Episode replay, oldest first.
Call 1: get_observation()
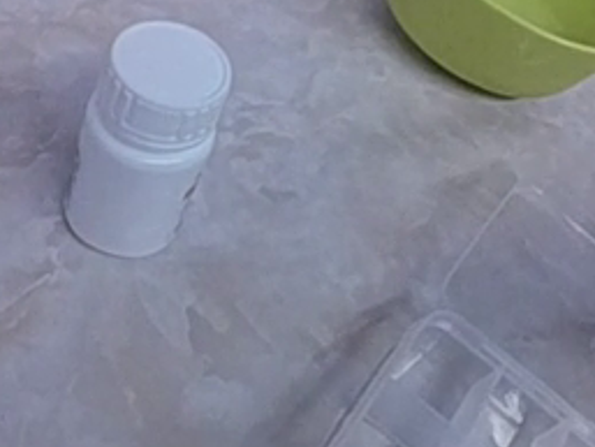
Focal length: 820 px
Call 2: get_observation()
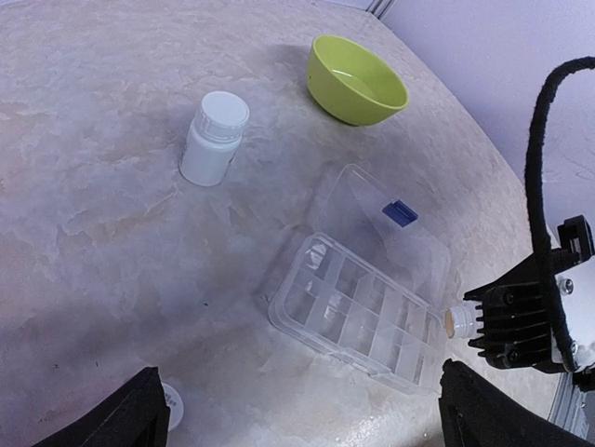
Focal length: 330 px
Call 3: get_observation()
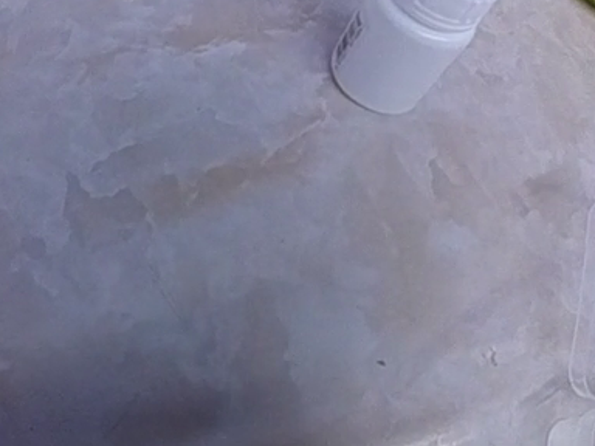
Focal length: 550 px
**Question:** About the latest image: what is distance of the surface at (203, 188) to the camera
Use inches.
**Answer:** ~5.9 inches

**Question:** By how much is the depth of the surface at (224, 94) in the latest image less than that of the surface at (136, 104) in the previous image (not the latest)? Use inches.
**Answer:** 2.2 inches

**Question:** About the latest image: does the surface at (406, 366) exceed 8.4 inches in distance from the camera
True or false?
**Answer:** False

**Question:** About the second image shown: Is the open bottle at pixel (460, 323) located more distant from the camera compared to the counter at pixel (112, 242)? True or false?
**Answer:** True

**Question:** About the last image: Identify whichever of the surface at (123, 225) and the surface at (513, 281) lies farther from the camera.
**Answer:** The surface at (513, 281)

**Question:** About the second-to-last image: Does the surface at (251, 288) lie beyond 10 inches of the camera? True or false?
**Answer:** False

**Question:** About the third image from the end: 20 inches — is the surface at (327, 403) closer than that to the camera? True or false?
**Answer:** True

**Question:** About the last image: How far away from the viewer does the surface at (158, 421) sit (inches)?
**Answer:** ~4.9 inches

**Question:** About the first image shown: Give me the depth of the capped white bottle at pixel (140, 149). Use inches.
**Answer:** ~7.4 inches

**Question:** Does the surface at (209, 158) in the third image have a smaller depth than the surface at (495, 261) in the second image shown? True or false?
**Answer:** True

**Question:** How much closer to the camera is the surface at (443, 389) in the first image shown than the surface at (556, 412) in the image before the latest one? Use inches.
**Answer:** 1.4 inches

